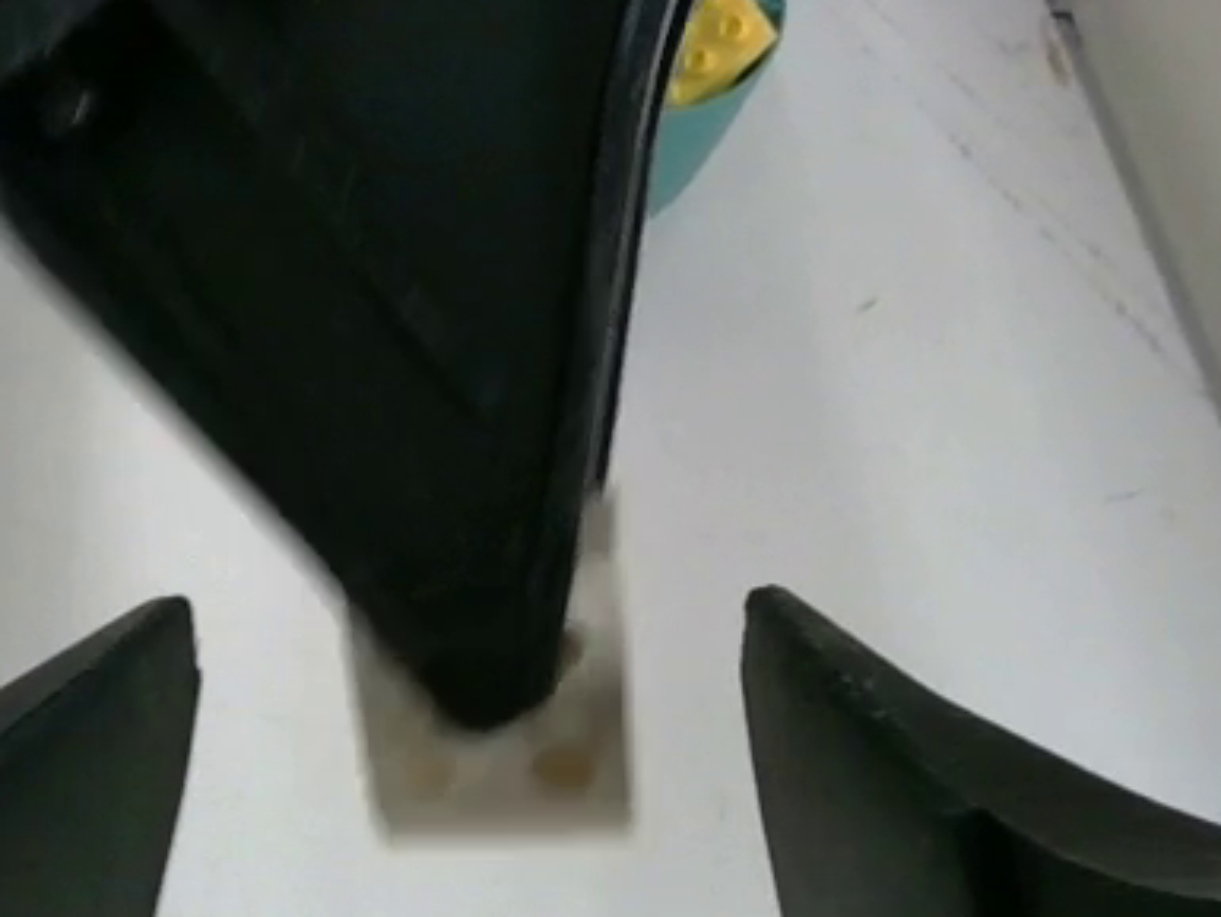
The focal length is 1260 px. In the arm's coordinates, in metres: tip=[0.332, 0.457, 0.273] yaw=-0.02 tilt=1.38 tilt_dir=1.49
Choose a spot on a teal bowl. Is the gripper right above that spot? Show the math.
Teal bowl: at (692, 128)
Where the gripper would land: (470, 624)
Offset right in the picture ≈ 0.115 m
Offset up in the picture ≈ 0.247 m
Picture right, in the arm's axes = (cos(yaw), sin(yaw)) = (cos(-0.02), sin(-0.02)) = (1.000, -0.020)
Picture up, in the arm's axes = (-sin(yaw), cos(yaw)) = (0.020, 1.000)
Move = offset right × picture right + offset up × picture up = 0.115 × (1.000, -0.020) + 0.247 × (0.020, 1.000) = (0.120, 0.245) m
Goal = tip + move = (0.332, 0.457) + (0.120, 0.245) = (0.452, 0.702) m
Length of the move = √(0.120² + 0.245²) = 0.273 m
Lined up (within 0.02 m)? 0.273 ≥ 0.02, so no
